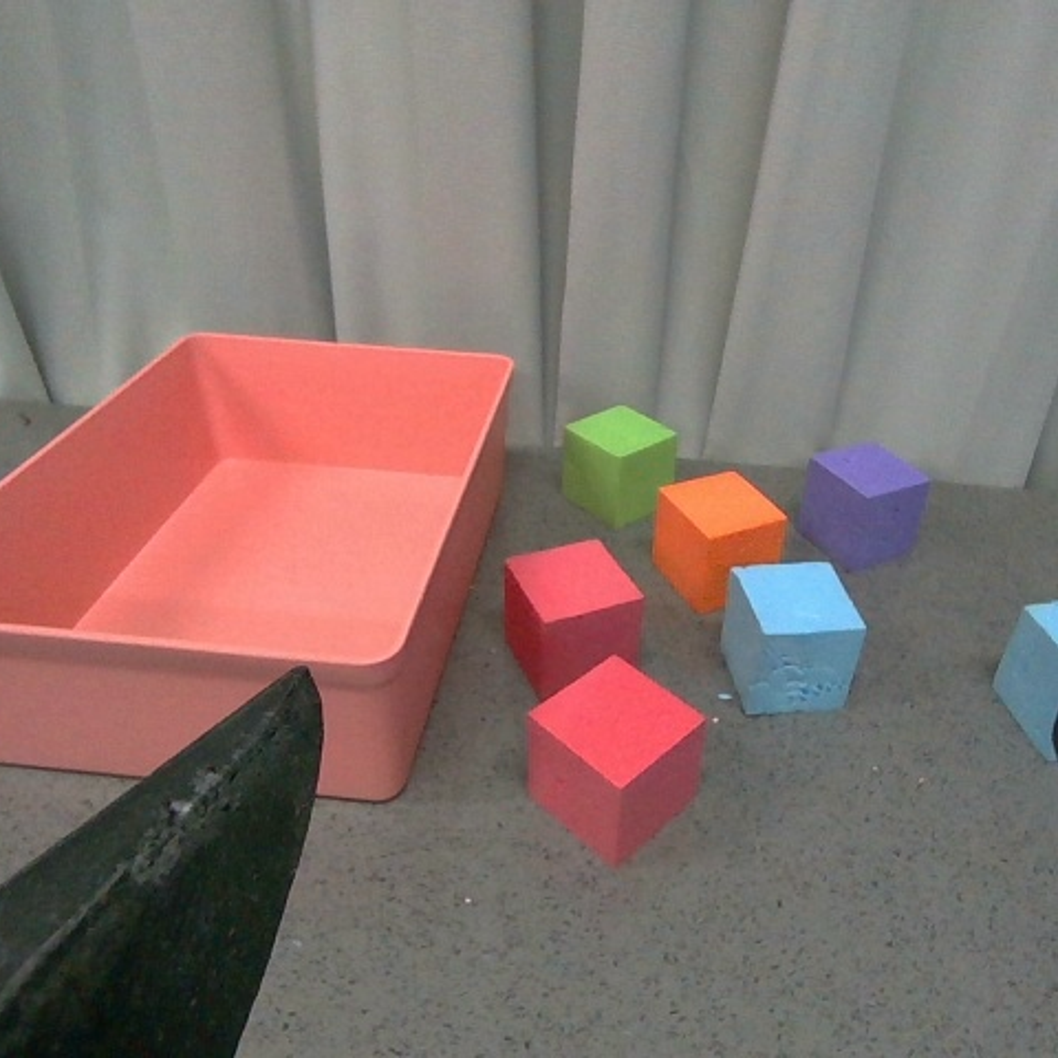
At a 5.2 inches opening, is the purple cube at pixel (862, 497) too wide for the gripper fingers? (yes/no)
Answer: no
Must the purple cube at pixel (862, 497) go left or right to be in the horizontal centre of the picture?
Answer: left
